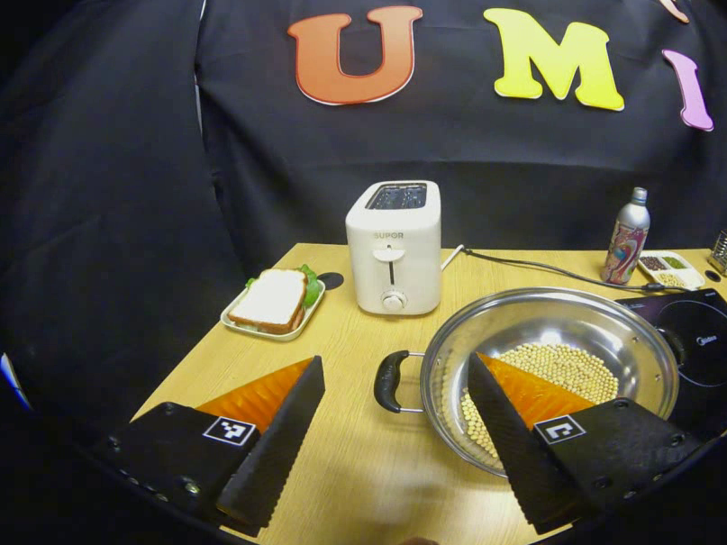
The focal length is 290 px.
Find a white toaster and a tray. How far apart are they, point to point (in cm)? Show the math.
White toaster: pixel (393, 216), depth ≈ 34.7 cm
Tray: pixel (237, 327), depth ≈ 33.2 cm
Offset in the image plane ≈ 27.3 cm
Depth offset = 34.7 - 33.2 = 1.5 cm
Distance = √(offset in the image plane² + depth offset²) = √(27.3² + 1.5²) = 27.3 cm
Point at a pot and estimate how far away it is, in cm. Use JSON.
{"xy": [573, 318], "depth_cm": 28.8}
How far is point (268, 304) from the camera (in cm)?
35.3
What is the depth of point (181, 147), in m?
0.51
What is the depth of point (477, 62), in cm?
49.3
